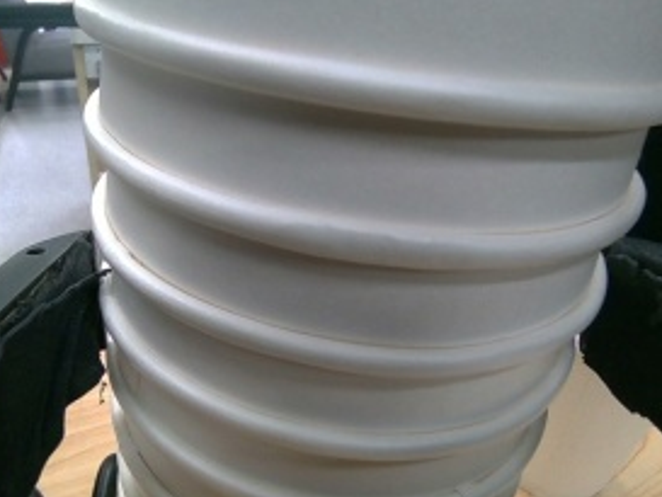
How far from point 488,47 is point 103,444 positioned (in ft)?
1.03

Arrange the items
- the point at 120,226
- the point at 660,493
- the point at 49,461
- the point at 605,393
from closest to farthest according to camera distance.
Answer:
the point at 120,226 < the point at 605,393 < the point at 49,461 < the point at 660,493

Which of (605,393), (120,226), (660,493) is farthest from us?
(660,493)

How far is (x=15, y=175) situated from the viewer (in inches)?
85.51

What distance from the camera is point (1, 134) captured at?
2594 millimetres

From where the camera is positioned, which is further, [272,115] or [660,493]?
[660,493]

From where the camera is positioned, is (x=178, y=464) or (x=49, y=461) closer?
(x=178, y=464)

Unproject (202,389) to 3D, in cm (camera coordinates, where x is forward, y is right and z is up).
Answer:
(6.2, -1.5, -1.7)

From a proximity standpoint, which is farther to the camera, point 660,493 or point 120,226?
point 660,493

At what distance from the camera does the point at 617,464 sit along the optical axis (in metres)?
0.28

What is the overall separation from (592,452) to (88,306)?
0.866 feet

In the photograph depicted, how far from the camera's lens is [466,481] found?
0.230 feet

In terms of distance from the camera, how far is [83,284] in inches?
3.28

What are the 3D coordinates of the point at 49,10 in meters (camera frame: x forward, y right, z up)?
(0.883, -0.496, 0.419)

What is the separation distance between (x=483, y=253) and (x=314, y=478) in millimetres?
35

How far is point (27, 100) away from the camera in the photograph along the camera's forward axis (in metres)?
3.17

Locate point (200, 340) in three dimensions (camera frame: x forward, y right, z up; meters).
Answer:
(0.059, -0.015, -0.011)

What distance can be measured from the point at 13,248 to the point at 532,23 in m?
1.95

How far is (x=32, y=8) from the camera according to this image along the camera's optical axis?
0.87m

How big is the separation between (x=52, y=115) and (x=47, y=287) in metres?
3.37

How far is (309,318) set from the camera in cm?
5.4

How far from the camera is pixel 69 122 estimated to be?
284.1 centimetres

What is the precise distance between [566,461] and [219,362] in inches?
10.62
